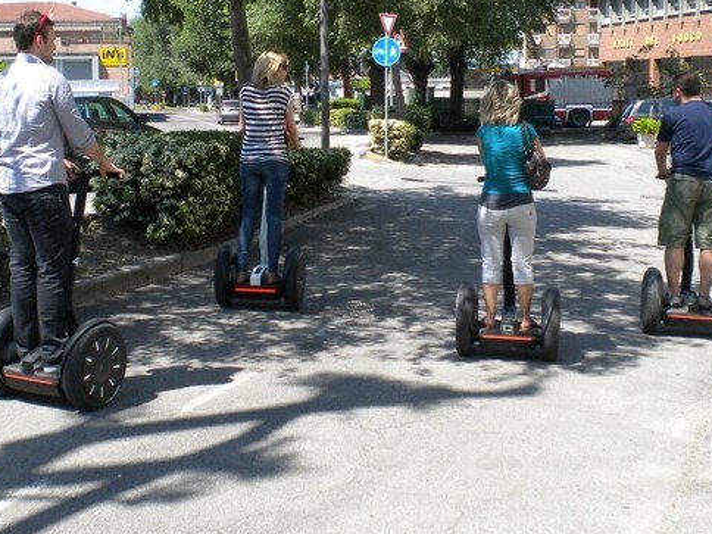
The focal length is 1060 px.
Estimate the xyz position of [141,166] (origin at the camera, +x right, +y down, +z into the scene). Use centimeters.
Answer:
(-196, -92, 963)

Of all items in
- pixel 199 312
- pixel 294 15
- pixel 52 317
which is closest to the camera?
pixel 52 317

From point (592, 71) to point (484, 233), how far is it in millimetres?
47600

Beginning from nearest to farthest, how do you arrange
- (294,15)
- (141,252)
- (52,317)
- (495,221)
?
(52,317), (495,221), (141,252), (294,15)

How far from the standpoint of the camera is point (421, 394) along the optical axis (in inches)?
238

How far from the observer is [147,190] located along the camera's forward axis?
9.56 m

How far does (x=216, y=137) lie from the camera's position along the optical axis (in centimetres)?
1091

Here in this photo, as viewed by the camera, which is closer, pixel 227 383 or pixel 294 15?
pixel 227 383

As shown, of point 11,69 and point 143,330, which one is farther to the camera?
point 143,330

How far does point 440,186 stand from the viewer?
65.2ft

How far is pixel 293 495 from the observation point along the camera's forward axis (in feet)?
14.9

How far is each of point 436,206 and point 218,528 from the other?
12.1 meters

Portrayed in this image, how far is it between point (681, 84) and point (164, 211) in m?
4.69

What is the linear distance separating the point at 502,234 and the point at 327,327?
5.68 feet

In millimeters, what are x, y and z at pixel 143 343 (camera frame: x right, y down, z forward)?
(-1434, 514, 7140)

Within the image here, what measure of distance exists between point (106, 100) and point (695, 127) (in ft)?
42.7

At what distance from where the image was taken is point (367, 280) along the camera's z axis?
9757 millimetres

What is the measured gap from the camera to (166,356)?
22.3ft

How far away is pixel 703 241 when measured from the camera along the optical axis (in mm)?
7400

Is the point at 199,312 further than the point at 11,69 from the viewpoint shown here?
Yes

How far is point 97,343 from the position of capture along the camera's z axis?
551 cm

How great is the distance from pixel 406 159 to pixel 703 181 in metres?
19.5

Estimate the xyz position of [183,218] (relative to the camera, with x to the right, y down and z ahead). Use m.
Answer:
(-1.59, -0.45, 9.65)
